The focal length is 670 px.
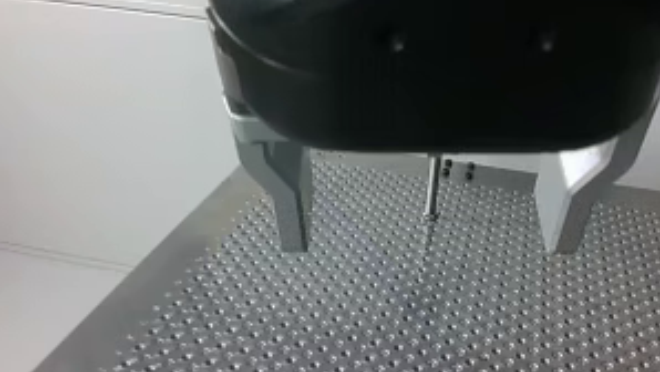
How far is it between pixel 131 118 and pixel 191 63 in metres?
0.223

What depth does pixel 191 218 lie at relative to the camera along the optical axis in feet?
2.412

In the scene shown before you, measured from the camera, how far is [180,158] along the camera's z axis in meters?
1.577

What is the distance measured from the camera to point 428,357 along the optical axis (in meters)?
0.545

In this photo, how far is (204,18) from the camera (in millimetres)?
1398

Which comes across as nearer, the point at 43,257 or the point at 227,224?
the point at 227,224

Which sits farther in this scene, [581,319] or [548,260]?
[548,260]

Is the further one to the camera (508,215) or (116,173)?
(116,173)

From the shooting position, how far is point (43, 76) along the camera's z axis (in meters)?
1.597

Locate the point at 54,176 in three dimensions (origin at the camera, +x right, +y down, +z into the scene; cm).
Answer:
(-67.9, -2.4, 172.7)

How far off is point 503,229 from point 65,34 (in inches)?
45.91

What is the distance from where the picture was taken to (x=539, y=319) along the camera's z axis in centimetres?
59.0

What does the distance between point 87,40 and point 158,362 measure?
3.752ft

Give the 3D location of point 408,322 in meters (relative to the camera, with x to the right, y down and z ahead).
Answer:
(0.069, 0.120, 0.586)

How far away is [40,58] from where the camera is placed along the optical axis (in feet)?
5.176

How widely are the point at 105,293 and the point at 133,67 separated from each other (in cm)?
60.9

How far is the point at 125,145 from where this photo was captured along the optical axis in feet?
5.286

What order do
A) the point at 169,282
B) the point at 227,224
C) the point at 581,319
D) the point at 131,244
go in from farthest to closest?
the point at 131,244 > the point at 227,224 > the point at 169,282 > the point at 581,319

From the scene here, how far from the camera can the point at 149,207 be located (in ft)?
5.506

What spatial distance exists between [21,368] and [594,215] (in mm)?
1291

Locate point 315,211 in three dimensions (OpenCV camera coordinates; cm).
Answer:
(-1.6, 2.9, 75.5)

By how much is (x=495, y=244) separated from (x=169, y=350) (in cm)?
34.8

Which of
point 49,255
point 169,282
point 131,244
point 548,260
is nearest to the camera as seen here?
point 169,282
